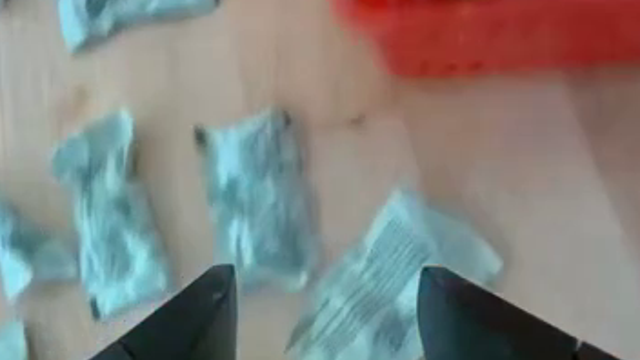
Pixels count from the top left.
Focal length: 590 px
[request] Estimate, in the real 3D scene, the distance from the loose packet at (377, 304) to the point at (90, 177).
[reply] Best guess: 9.3 centimeters.
[request] Estimate, in the real 3D scene, the distance from the point at (524, 119) to the point at (362, 128).
[reply] Best guess: 4.6 centimeters.
[request] Estimate, in the real 3D scene, the distance from the point at (568, 86) to the point at (93, 10).
[reply] Best guess: 14.9 centimeters.
[request] Estimate, in the real 3D scene, the distance from the point at (75, 166) to the point at (2, 100).
[reply] Best guess: 4.1 centimeters.
[request] what is distance of the loose packet at (377, 304) to the camera
[reply] Depth: 16.0 centimeters.
